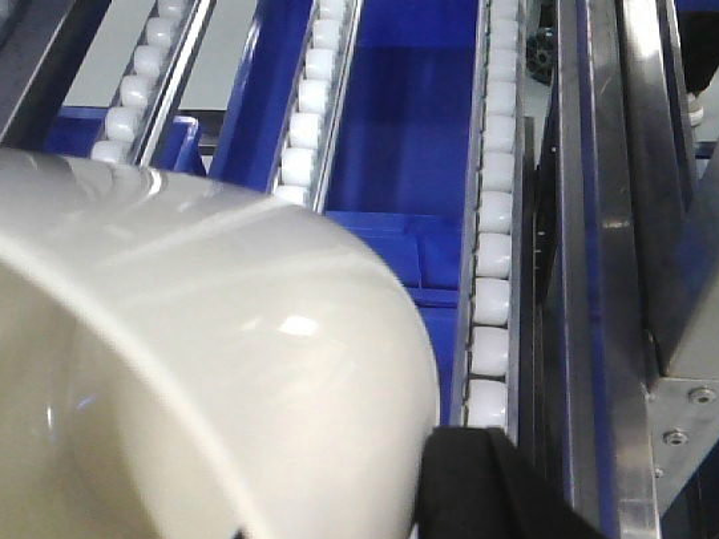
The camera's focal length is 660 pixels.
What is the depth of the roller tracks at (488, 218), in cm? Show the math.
Real size ≈ 3.6 cm
Endpoints: (465, 218), (520, 219)
Size in pixels = √((520 − 465)² + (219 − 218)²) = 55 px
Depth = focal length × real size ÷ size in pixels = 660 × 3.6 ÷ 55 = 43.2 cm
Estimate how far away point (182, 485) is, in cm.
16.0
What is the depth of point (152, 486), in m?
0.162
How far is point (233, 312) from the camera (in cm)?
7.9
